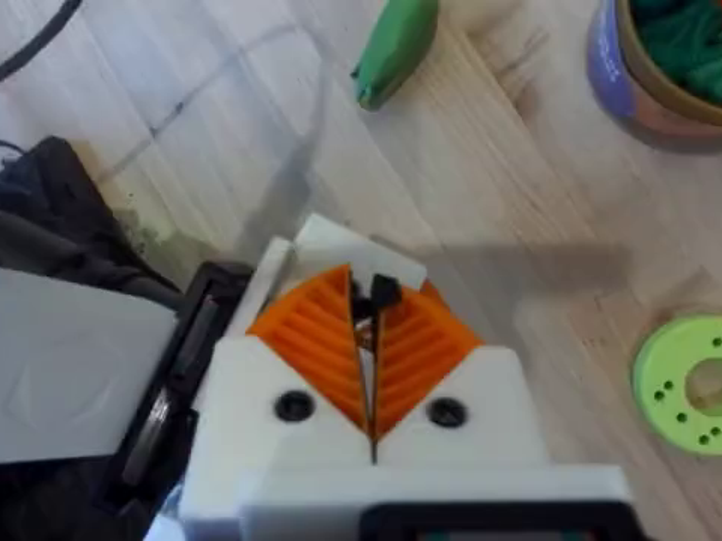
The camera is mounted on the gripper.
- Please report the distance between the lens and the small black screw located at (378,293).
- Roughly 180 mm.
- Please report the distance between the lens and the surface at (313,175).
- Roughly 394 mm.
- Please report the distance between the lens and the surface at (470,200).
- Roughly 380 mm.
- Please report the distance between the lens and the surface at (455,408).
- Roughly 138 mm.
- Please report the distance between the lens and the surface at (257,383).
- Roughly 143 mm.
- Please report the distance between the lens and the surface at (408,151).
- Roughly 384 mm.
